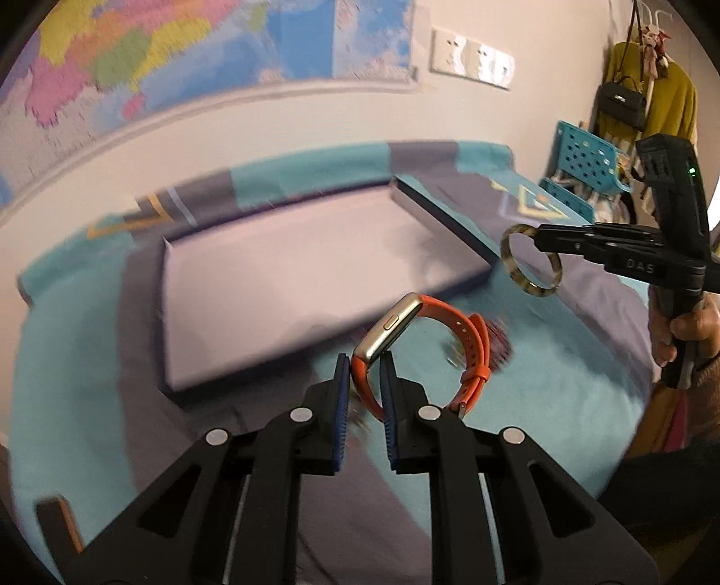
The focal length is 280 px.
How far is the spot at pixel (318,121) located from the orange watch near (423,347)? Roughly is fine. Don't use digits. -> thirty-five centimetres
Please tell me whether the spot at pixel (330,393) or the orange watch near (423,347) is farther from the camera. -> the orange watch near (423,347)
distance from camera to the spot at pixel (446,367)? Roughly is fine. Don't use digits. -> twenty centimetres
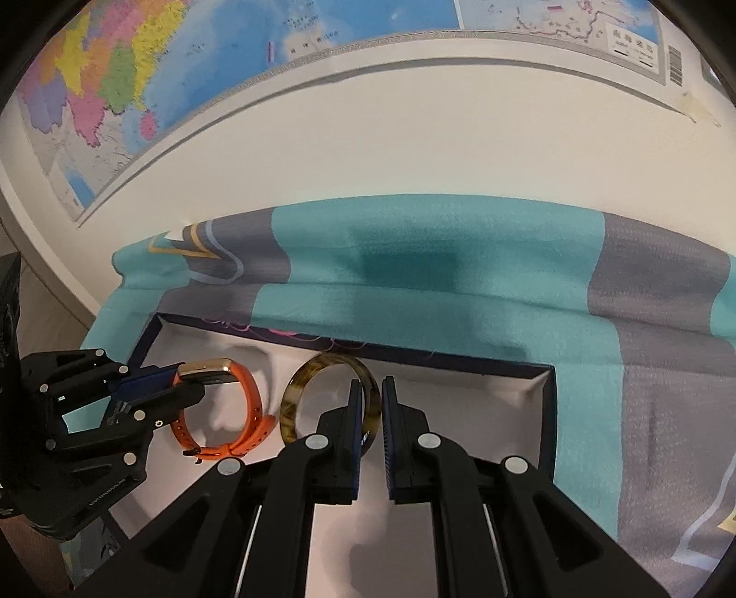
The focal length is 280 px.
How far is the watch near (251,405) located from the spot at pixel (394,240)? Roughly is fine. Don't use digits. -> fourteen centimetres
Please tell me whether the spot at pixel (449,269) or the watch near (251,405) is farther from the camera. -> the spot at pixel (449,269)
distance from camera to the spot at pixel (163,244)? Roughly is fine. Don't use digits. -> twenty-eight centimetres
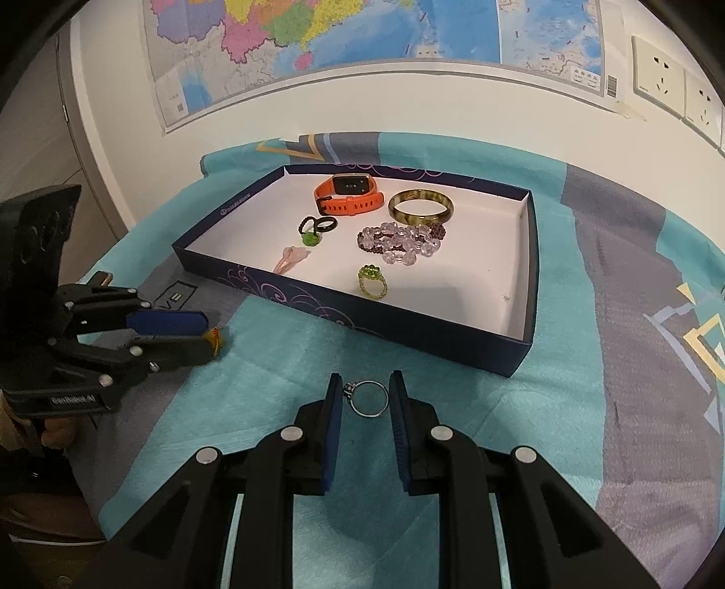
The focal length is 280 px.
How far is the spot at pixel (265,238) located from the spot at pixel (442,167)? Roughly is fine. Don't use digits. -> twenty-four centimetres
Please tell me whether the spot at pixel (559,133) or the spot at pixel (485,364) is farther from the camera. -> the spot at pixel (559,133)
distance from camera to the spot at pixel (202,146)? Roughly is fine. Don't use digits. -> forty-nine centimetres
